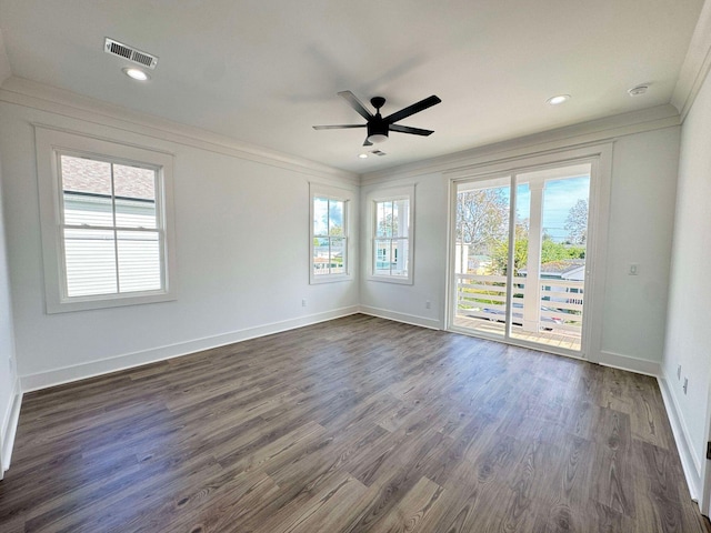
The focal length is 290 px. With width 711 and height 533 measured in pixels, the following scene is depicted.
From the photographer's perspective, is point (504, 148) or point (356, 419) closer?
point (356, 419)

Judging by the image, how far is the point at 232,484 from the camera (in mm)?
1637

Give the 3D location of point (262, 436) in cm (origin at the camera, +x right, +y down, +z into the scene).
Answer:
(-65, 120, 205)

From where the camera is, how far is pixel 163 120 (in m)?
3.28

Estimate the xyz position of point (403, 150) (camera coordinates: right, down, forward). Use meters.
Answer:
(0.70, -1.69, 4.26)

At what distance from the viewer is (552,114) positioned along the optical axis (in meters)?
3.12

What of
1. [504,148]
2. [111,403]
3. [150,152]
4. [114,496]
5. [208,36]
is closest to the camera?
[114,496]

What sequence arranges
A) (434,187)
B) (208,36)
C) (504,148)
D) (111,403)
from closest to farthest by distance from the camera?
(208,36)
(111,403)
(504,148)
(434,187)

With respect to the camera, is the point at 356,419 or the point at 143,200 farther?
the point at 143,200

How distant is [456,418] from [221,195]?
3.66 m

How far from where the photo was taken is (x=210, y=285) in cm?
381

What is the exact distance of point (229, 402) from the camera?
250 centimetres

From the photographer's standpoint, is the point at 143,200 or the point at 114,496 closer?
the point at 114,496

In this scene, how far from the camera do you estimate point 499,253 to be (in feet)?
14.1

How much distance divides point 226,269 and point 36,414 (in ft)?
7.02

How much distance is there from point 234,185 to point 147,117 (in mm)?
1143

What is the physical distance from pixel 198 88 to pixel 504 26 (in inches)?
97.3

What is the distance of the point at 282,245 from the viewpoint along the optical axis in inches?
181

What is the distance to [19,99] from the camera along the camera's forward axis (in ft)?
8.36

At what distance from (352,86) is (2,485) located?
3501mm

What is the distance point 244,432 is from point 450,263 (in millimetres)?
3667

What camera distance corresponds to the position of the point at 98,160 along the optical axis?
3006mm

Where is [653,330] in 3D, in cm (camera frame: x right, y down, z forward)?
(309, 66, 303)
